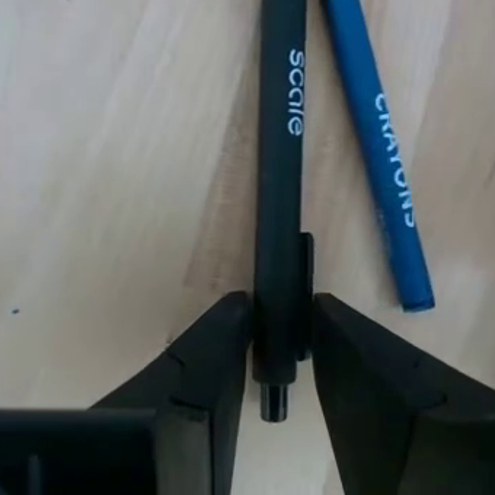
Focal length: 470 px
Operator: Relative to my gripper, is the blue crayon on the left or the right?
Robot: Right, that's it.
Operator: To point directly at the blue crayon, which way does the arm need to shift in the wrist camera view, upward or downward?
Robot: Up, in the camera frame.
